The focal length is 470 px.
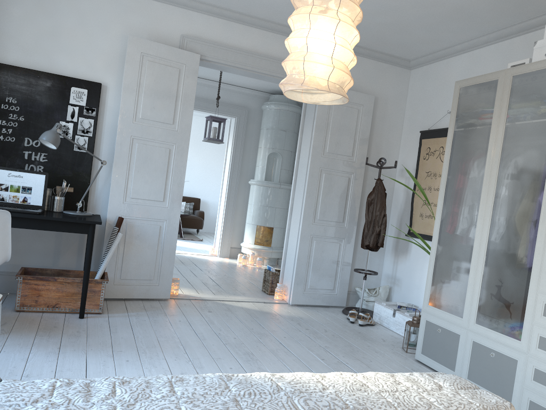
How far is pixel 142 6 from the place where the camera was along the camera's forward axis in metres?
4.29

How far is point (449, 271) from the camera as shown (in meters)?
5.86

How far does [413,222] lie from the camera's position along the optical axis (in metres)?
5.02

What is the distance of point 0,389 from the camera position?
1.10 meters

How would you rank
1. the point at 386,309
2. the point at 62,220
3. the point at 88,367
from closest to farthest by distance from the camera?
1. the point at 88,367
2. the point at 62,220
3. the point at 386,309

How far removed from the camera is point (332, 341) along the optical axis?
12.8ft

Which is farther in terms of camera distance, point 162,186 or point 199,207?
point 199,207

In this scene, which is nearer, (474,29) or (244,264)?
(474,29)

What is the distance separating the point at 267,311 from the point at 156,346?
159cm

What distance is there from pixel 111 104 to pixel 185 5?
1.15m

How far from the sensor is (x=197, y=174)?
11657 millimetres

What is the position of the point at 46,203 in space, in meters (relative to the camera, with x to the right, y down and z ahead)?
(-1.88, -0.08, 3.93)

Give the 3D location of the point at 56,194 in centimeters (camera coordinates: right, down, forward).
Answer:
(-180, -16, 393)

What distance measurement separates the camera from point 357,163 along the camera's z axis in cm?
513

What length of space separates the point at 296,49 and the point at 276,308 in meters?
3.20

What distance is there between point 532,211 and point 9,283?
5004 mm

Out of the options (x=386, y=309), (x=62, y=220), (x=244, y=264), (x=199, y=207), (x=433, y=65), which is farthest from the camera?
(x=199, y=207)

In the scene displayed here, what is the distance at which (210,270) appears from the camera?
6.45 m

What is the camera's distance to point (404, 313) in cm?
443

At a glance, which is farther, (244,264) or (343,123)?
(244,264)

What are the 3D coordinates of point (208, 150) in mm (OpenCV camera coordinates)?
(-1604, -1555, 11703)

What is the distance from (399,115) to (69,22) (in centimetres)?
348

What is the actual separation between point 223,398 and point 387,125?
4.62m
